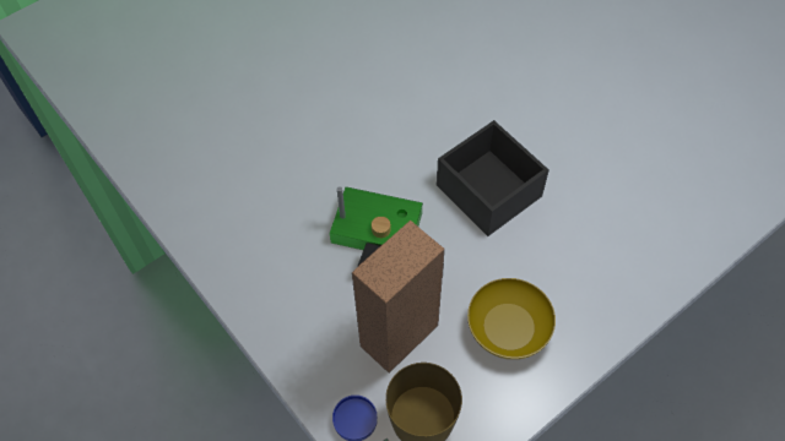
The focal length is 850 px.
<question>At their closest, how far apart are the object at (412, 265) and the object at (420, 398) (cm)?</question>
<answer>2.6 cm.</answer>
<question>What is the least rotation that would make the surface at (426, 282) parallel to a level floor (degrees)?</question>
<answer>90°.</answer>
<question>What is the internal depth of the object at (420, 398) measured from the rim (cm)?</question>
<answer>6.5 cm.</answer>
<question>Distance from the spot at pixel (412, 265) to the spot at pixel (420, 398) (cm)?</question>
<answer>21.1 cm.</answer>
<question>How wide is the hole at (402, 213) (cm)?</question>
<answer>1.4 cm.</answer>
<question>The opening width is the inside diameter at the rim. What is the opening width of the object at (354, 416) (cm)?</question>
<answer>5.1 cm.</answer>
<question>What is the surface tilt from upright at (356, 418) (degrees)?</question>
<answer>90°.</answer>
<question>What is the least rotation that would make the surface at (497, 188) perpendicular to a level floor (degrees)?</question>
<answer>90°.</answer>
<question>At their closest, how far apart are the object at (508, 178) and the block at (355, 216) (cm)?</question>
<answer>4.4 cm.</answer>
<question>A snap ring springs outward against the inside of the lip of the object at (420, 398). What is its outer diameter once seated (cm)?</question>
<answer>8.4 cm.</answer>
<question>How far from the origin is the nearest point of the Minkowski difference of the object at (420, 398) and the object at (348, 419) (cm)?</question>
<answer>1.5 cm.</answer>
